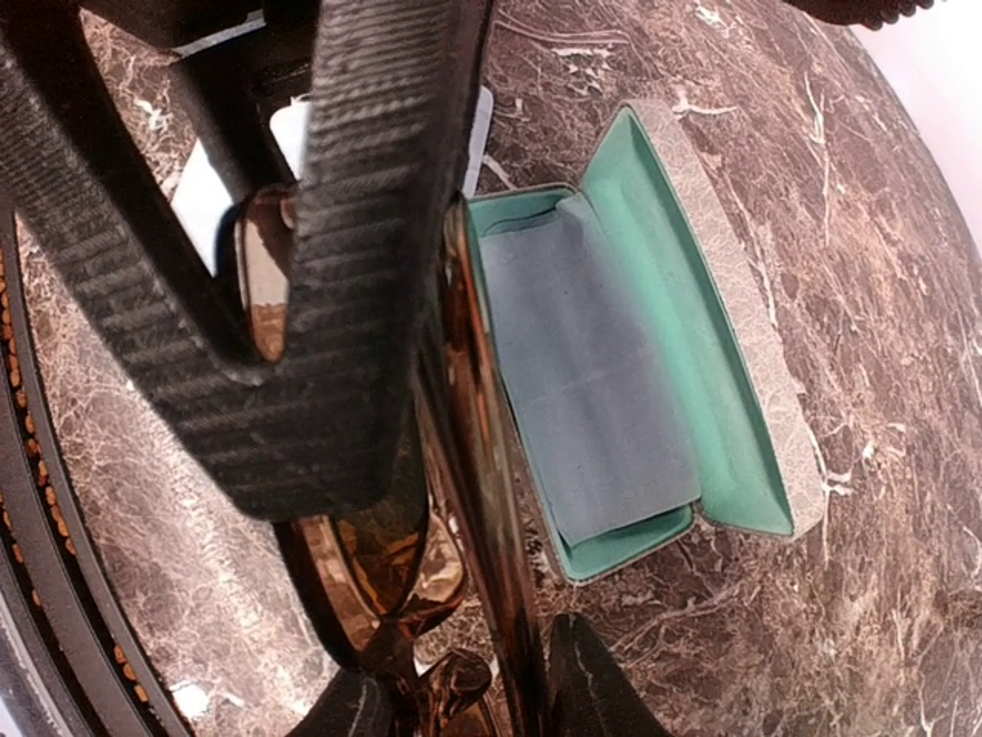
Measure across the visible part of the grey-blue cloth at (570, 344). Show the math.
Physical span ~ 13.3 cm
Edge pixels: (529, 229), (635, 523)
Apparent span = sqrt((635 - 529)**2 + (523 - 229)**2) = 313 px
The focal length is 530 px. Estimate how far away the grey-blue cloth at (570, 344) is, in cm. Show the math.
Distance from the camera = focal length * physical span / apparent span = 530 * 13.3 / 313 = 22.5 cm
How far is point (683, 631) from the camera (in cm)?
21.1
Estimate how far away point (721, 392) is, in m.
0.167
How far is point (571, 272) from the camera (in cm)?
22.2
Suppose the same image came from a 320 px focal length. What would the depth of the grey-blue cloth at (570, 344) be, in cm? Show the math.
Distance from the camera = focal length * physical span / apparent span = 320 * 13.3 / 313 = 13.6 cm
